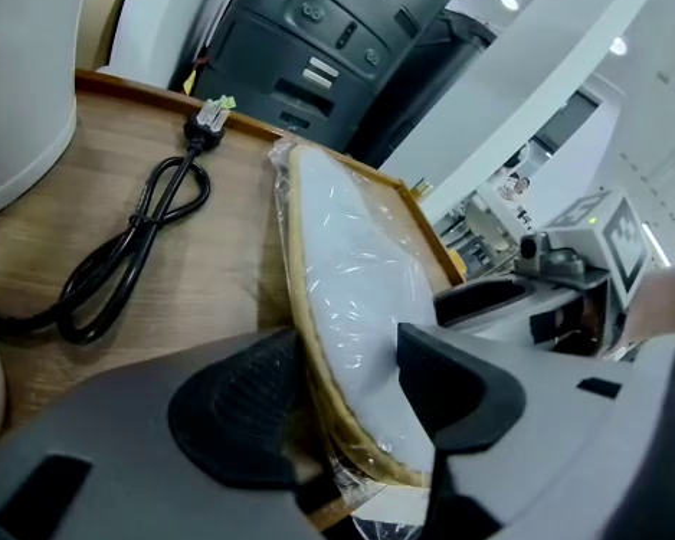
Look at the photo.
Operator: Where along the depth axis is pixel (229, 270), counting from the camera? Reply in plain English.
Robot: Looks like 12.4 cm.
Operator: Where along the depth axis is pixel (277, 235), counting from the camera? Reply in plain English.
Robot: Looks like 15.6 cm.
Operator: Where along the depth axis is pixel (442, 226), counting from the camera? Reply in plain English.
Robot: Looks like 135.2 cm.
Operator: Where along the depth axis is pixel (406, 108), counting from the camera? Reply in plain English.
Robot: Looks like 76.8 cm.
Operator: Where along the depth axis is pixel (429, 225), counting from the camera? Reply in plain English.
Robot: Looks like 30.2 cm.
